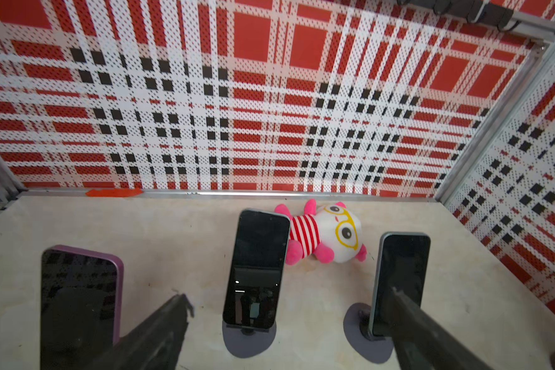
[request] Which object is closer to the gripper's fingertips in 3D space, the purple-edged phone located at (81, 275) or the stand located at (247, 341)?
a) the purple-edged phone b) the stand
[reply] a
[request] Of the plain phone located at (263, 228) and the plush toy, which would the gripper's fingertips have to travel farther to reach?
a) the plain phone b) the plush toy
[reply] b
